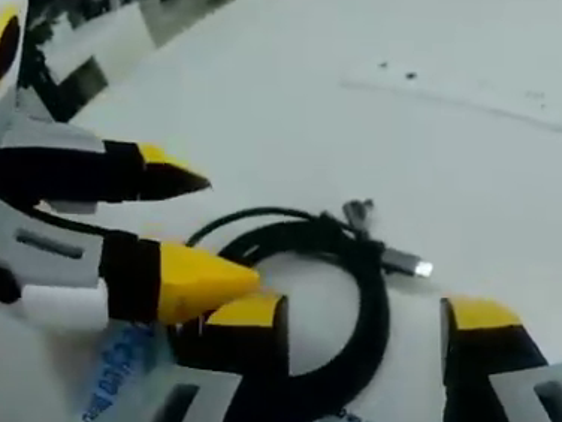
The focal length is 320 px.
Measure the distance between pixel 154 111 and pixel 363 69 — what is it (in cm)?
25.1

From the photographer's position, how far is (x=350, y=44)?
1.036 ft

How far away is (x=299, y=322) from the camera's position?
6.19 inches

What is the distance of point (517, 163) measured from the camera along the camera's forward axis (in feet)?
0.53

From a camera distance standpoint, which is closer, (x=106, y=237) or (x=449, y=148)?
(x=106, y=237)

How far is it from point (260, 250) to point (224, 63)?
29.8 centimetres

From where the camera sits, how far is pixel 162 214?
0.24 metres

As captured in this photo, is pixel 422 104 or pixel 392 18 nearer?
pixel 422 104

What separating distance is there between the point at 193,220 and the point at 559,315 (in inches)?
9.13

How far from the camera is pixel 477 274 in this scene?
0.448 feet

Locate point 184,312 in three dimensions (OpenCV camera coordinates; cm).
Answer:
(-3.9, 3.9, 11.6)

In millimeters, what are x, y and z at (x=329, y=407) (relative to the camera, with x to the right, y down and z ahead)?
(15, 86, 118)

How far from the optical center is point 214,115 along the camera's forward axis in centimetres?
30.2

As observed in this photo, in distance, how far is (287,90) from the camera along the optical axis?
11.41 inches

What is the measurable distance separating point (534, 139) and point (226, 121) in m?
0.26

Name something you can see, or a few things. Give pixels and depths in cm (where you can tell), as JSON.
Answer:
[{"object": "long white strip", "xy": [505, 101], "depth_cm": 19.5}, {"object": "blue-printed packet", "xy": [117, 382]}]

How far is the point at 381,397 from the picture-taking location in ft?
0.40

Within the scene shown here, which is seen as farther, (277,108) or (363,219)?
(277,108)
